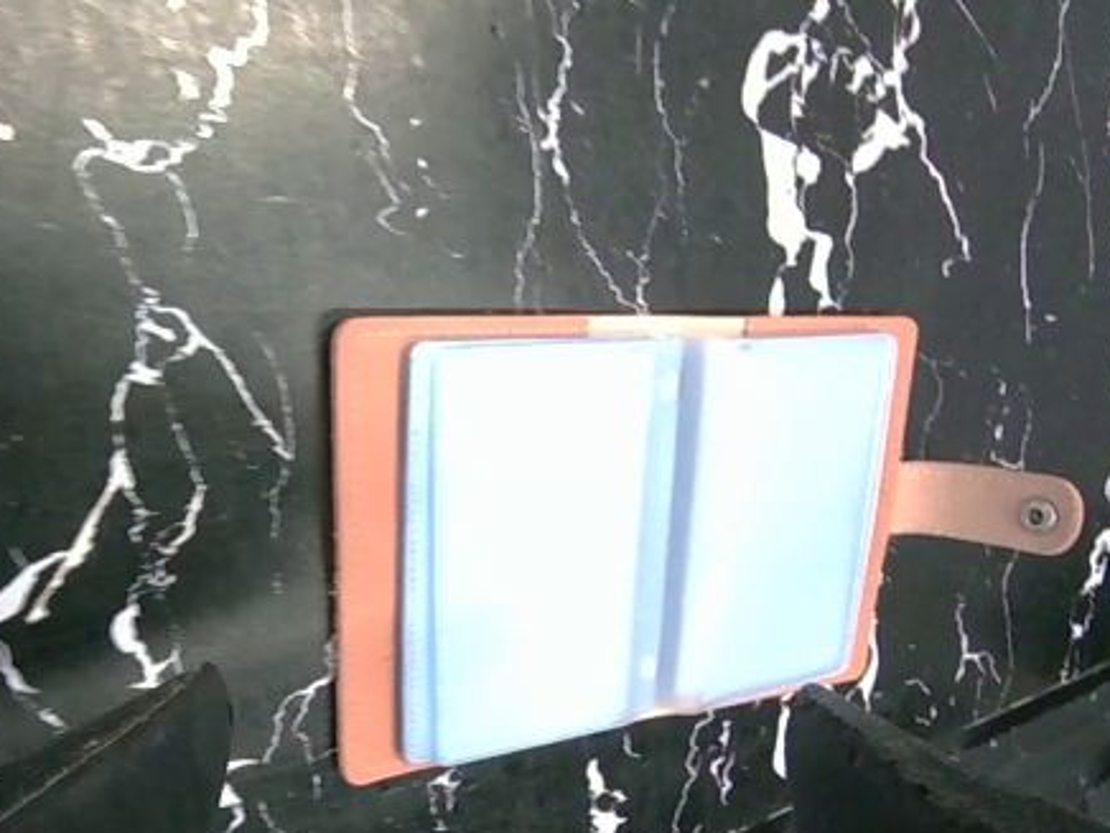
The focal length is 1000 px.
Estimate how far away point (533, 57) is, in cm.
20.1
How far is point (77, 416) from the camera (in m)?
0.18
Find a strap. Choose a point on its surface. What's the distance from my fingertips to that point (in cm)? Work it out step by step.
Where the fingertips would meet: pixel (502, 697), depth ≈ 14.9 cm
Strap: pixel (978, 508), depth ≈ 27.8 cm
Ahead = object depth - fingertip depth = 27.8 - 14.9 = 12.9 cm
Right of the fingertips ≈ 13.2 cm
Down from the fingertips ≈ -3.6 cm
Distance = sqrt(ahead^2 + right^2 + down^2) = sqrt(12.9^2 + 13.2^2 + (-3.6)^2) = 18.8 cm
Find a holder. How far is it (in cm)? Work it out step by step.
Position in the image: (622, 543)
Opposite edges: (703, 317), (712, 709)
Size in pixels = sqrt((712 - 703)^2 + (709 - 317)^2) = 392 px
Actual size ≈ 10.1 cm
Distance from the camera = focal length * actual size / size in pixels = 1000 * 10.1 / 392 = 25.8 cm
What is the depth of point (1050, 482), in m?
0.26
